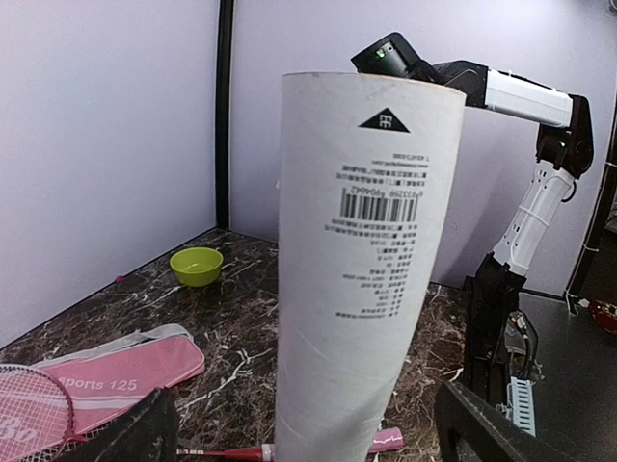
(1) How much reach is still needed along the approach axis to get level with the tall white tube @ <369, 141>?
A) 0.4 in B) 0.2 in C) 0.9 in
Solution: C
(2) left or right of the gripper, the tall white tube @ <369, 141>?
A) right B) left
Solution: A
